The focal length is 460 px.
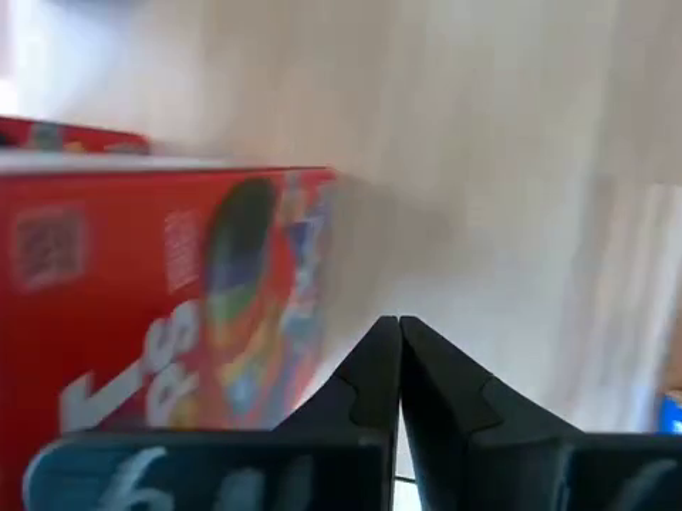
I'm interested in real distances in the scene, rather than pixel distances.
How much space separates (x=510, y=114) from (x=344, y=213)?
0.202 ft

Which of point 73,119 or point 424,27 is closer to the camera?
point 424,27

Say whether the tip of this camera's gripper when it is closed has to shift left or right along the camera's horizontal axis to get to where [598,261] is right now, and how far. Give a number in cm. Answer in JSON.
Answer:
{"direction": "right", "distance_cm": 8.9}

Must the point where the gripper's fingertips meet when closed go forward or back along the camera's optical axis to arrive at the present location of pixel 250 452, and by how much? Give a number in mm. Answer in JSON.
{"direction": "back", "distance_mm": 74}

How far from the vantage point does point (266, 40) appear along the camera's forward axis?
14.9 centimetres

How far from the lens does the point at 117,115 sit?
16.3 centimetres

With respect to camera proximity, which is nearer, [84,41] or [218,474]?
[218,474]

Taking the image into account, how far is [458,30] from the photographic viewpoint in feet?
0.451

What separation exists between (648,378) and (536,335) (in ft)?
0.230

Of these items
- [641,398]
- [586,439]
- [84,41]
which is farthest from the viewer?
[641,398]

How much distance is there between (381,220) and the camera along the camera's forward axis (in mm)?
154

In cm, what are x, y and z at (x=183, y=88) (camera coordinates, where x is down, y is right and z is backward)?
(-5.6, -5.3, -15.7)

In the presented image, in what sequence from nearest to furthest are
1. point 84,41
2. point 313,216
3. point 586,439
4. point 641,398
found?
point 586,439 < point 313,216 < point 84,41 < point 641,398

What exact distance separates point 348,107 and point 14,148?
90mm

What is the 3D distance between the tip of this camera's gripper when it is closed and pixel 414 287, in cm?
5.1

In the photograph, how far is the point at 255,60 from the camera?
0.151 metres

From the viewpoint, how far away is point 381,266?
0.158 m

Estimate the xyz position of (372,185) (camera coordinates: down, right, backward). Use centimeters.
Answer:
(-2.3, 1.1, -15.1)

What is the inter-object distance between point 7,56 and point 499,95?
22.3 cm

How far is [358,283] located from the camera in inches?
6.32

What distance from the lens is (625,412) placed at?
0.189m

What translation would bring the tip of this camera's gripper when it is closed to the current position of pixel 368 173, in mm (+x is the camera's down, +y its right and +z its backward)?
(-47, -6, -42)

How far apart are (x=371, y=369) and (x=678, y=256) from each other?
6.40 inches

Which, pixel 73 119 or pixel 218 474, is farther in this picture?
pixel 73 119

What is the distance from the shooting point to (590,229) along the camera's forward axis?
179 mm

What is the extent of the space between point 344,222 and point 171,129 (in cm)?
6.8

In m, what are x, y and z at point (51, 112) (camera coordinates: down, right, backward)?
(-0.051, -0.103, -0.168)
